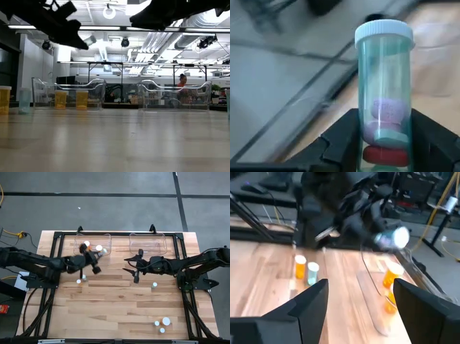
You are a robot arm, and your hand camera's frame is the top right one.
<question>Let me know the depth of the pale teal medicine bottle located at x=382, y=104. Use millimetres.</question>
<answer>90 millimetres</answer>
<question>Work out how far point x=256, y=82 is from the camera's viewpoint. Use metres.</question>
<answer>2.594 metres</answer>
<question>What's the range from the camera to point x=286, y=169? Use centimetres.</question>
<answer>3.6 centimetres</answer>
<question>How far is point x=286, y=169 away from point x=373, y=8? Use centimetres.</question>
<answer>314.5 centimetres</answer>
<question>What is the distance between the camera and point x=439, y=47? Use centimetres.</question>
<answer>45.6 centimetres</answer>
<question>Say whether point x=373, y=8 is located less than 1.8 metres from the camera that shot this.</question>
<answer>no</answer>
